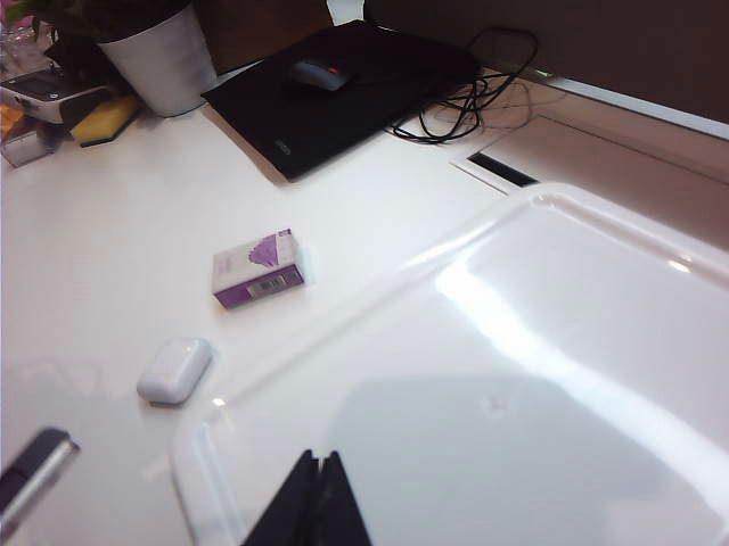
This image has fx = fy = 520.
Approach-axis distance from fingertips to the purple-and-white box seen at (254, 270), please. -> about 310mm
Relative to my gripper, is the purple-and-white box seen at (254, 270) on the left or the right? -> left
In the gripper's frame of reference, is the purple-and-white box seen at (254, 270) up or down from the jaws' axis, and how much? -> 147mm down
